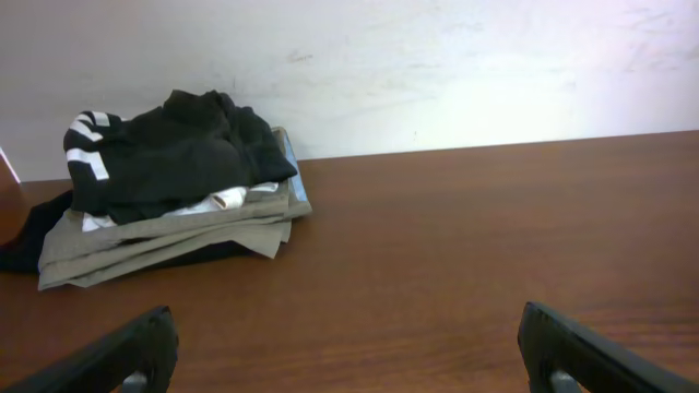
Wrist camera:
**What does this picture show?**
A stack of folded clothes or cloth sits on a brown wooden surface against a white wall, with two dark gripper fingers at the bottom of the view.

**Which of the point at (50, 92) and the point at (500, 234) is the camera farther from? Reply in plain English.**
The more distant is the point at (50, 92).

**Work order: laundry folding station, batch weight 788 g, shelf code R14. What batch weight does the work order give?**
The batch weight is 788 g.

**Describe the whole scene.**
A brown wooden surface stretches across the view, with a pale wall behind it. On the left is a pile of folded fabric, with a black piece with white stripes on top and greyish-tan cloth below. Two dark gripper fingers reach in from the bottom corners, and the rest of the surface in view is mostly bare.

